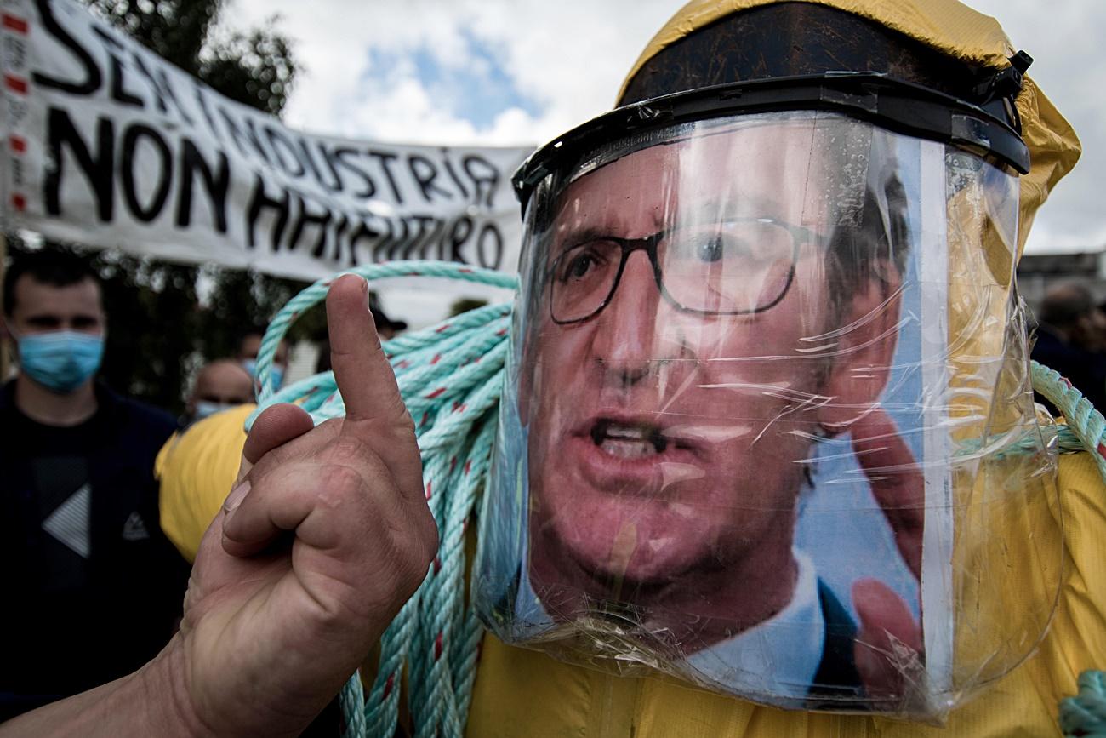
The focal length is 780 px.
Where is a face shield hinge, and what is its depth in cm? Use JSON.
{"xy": [1003, 89], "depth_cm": 33.3}
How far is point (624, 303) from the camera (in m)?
0.318
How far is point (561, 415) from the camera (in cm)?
32.7
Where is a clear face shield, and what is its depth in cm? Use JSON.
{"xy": [762, 410], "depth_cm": 28.9}
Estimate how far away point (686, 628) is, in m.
0.288
